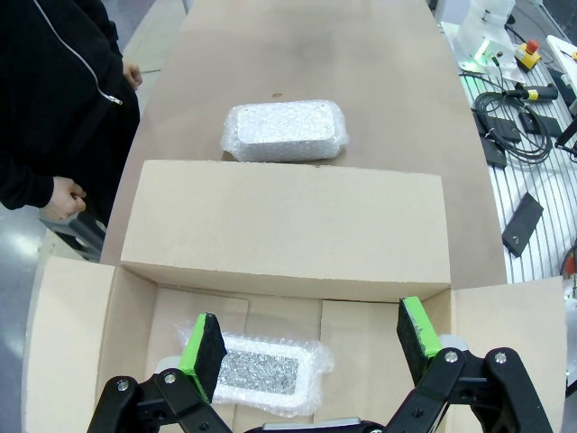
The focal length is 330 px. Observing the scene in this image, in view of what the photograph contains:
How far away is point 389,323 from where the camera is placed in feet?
1.235

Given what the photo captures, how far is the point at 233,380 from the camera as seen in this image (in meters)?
0.315

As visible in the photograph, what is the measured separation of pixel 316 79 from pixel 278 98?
0.082m

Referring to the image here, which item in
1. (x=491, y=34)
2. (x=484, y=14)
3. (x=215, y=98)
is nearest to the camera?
(x=215, y=98)

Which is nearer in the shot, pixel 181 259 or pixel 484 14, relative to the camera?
pixel 181 259

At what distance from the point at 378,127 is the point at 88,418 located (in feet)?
1.822

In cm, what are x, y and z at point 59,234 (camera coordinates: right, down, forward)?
(-92.8, 5.4, 110.2)

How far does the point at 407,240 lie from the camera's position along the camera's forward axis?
0.309m

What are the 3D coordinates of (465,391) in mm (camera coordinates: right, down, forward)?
(60, 58, 88)

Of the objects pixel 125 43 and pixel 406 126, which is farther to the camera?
pixel 125 43

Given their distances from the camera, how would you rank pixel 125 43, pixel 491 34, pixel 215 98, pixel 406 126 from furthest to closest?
pixel 125 43 > pixel 491 34 > pixel 215 98 > pixel 406 126

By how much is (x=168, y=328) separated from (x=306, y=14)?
668mm

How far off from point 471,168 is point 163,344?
1.713 feet

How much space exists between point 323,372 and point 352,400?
0.068 metres

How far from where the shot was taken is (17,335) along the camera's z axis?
1261 millimetres

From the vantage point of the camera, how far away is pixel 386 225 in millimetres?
315

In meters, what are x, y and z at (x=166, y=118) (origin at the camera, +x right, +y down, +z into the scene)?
(-0.210, -0.176, 0.518)

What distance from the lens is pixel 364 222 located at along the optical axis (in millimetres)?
317

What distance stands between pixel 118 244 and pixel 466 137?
0.583m

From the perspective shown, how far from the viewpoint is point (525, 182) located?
0.613 metres

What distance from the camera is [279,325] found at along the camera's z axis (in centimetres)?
38.2

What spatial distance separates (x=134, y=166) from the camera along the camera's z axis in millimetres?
484

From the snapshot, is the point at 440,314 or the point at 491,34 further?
the point at 491,34
